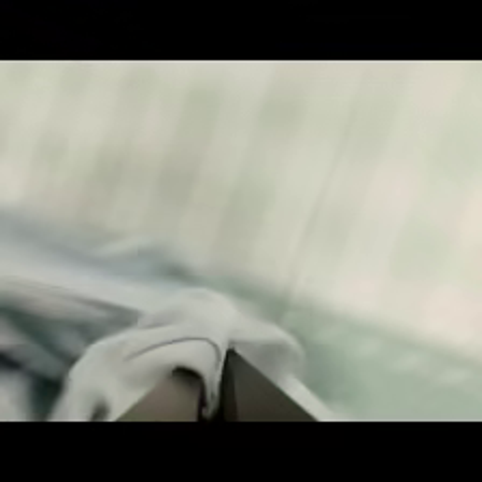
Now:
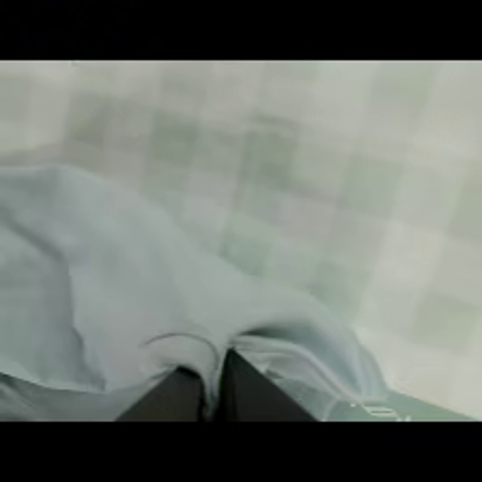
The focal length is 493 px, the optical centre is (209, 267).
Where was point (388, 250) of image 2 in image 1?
[465, 217]
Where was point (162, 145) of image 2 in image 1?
[261, 133]
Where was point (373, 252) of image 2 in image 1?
[450, 219]
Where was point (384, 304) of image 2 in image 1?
[463, 266]
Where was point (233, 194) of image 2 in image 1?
[321, 173]
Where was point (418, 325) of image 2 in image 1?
out of view
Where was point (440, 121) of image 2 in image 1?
out of view
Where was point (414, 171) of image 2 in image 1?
out of view
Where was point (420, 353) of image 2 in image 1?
out of view
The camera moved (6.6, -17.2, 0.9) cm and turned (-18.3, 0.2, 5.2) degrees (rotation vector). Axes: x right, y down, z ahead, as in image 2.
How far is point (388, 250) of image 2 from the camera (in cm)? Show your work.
In image 1: (465, 217)
Lens distortion: small
Corrected for the turn = (465, 217) rotated by (18.3, -0.2, -5.2) degrees = (474, 21)
Disparity in y = 21 - 250 = -229 px
Pixels from centre = 21 - 267 = -246 px
Depth = (focal length * move down - pixels from centre * move ahead) / disparity = (493 * (-17.2) - (-246) * 0.9) / (-229) = (-8479.6 - (-221.4)) / (-229) = -8258.2 / (-229) = 36.1 cm
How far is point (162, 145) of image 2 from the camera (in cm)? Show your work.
In image 1: (261, 133)
Lens distortion: small
Corrected for the turn = (261, 133) rotated by (18.3, -0.2, -5.2) degrees = (245, -64)
Disparity in y = -64 - 145 = -209 px
Pixels from centre = -64 - 267 = -331 px
Depth = (focal length * move down - pixels from centre * move ahead) / disparity = (493 * (-17.2) - (-331) * 0.9) / (-209) = (-8479.6 - (-297.9)) / (-209) = -8181.7 / (-209) = 39.1 cm
